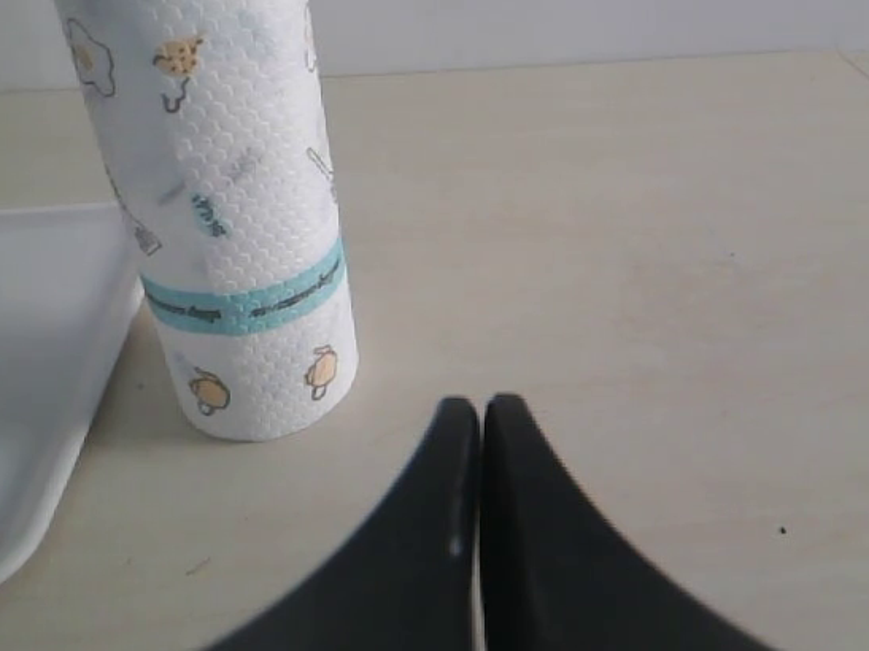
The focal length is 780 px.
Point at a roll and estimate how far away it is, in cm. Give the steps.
Location: (220, 181)
Edge pixels: (109, 173), (327, 142)
Size in pixels = √((327 − 109)² + (173 − 142)²) = 220 px
Real size ≈ 7.7 cm
Depth = focal length × real size ÷ size in pixels = 780 × 7.7 ÷ 220 = 27.3 cm
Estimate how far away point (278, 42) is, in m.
0.26
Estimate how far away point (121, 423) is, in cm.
35.5
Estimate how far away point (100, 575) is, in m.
0.29
